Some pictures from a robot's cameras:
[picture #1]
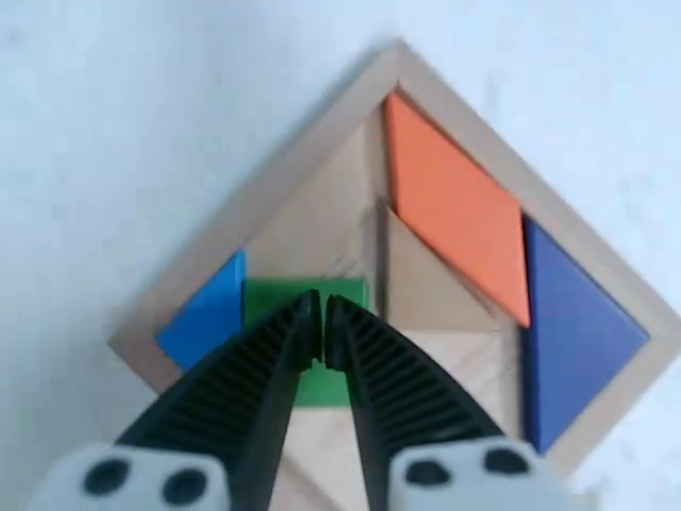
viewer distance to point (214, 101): 5.8 inches
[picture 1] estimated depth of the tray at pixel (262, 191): 5.7 inches
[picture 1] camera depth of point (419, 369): 4.0 inches
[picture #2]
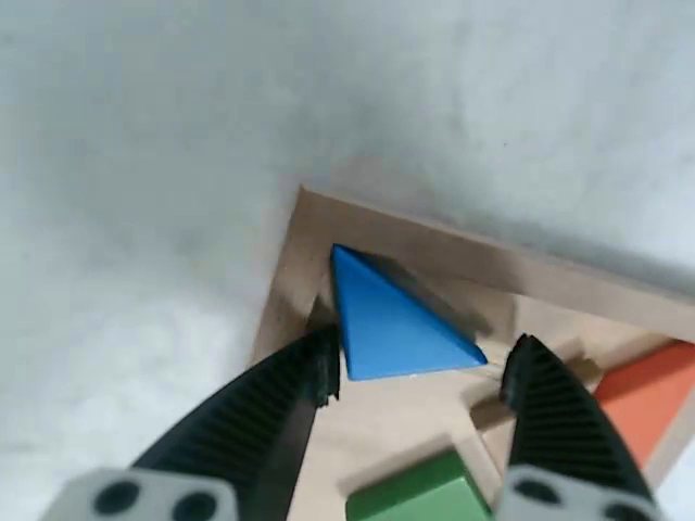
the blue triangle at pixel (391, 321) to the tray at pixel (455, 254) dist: 0.8 inches
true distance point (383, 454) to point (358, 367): 1.6 inches
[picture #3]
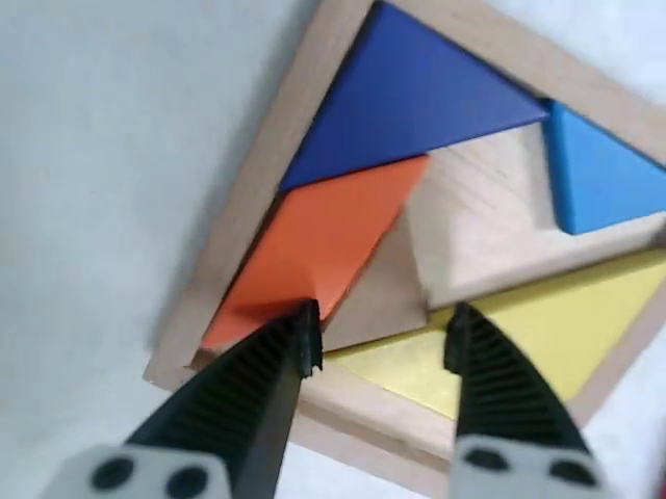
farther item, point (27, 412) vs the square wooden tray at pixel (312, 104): point (27, 412)
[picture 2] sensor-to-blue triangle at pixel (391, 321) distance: 4.3 inches
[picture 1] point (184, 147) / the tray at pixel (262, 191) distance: 1.1 inches
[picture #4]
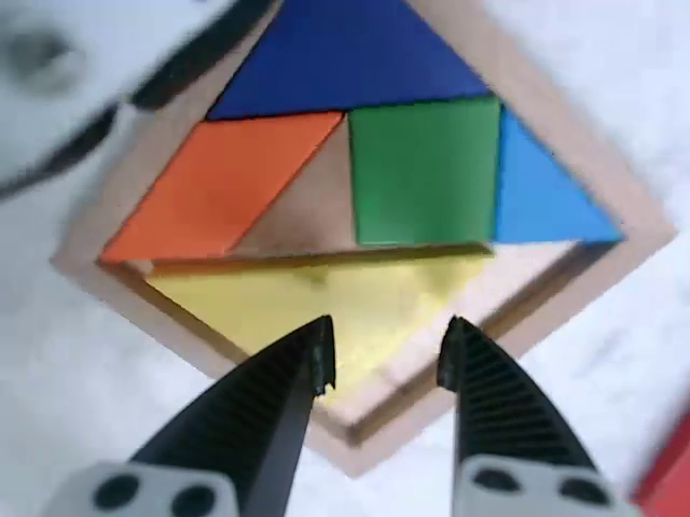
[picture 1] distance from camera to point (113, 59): 5.8 inches
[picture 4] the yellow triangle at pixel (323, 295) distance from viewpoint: 6.0 inches
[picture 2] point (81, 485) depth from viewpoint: 2.8 inches
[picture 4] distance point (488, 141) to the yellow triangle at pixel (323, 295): 2.6 inches
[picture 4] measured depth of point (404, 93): 5.1 inches
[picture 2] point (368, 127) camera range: 4.0 inches
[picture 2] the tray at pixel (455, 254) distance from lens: 4.3 inches
